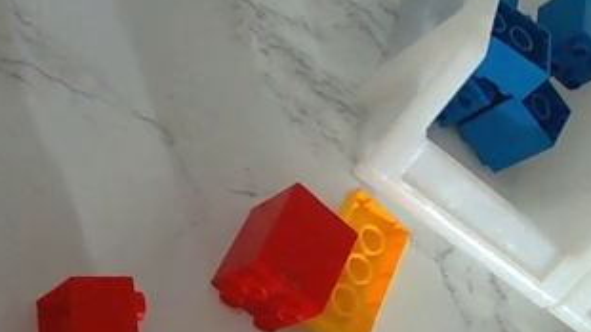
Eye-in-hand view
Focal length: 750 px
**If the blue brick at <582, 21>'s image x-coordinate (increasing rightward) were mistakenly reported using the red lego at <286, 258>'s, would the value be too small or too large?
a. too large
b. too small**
b

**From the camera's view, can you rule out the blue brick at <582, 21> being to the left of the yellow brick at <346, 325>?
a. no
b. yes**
b

